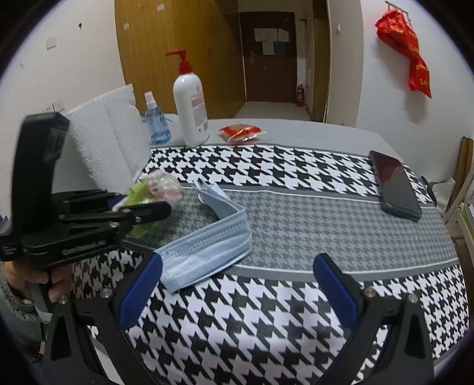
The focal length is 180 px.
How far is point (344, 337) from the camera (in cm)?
9.8
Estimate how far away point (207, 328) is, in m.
0.12
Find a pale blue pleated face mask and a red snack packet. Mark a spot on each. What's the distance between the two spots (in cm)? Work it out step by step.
Pale blue pleated face mask: at (203, 253), depth ~ 14.7 cm
Red snack packet: at (236, 133), depth ~ 32.6 cm
Gap in the image plane ~ 17.5 cm
Depth gap = 32.6 - 14.7 = 17.9 cm
Straight-line distance = sqrt(gap in the image plane**2 + depth gap**2) = sqrt(17.5**2 + 17.9**2) = 25.0 cm
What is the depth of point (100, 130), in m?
0.18
